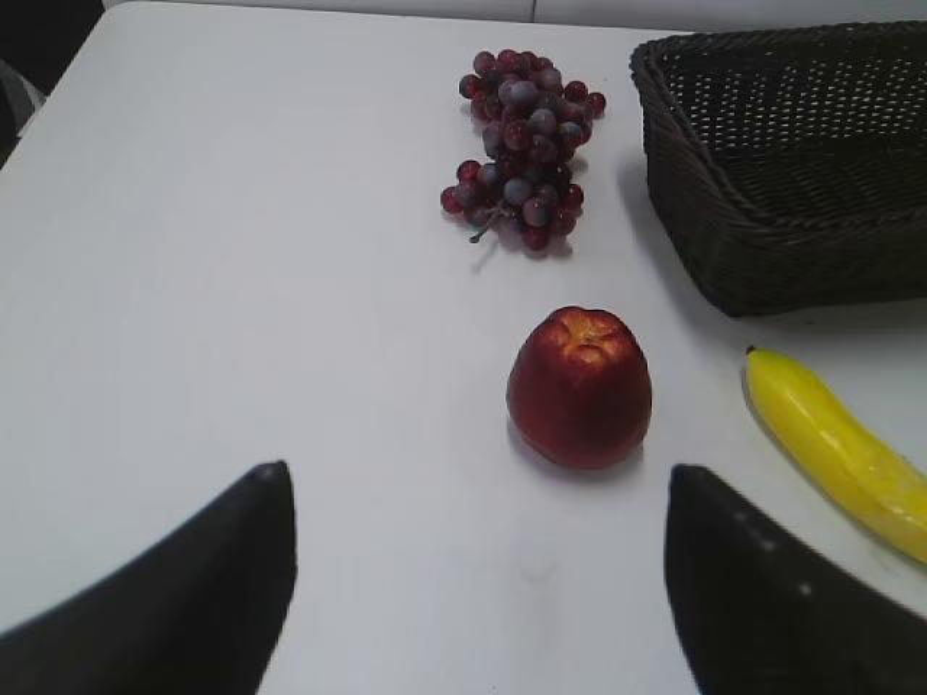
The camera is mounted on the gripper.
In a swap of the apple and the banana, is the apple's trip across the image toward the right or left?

Right.

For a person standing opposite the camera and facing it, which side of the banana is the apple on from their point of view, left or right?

Right.

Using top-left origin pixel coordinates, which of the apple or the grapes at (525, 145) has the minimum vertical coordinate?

The grapes.

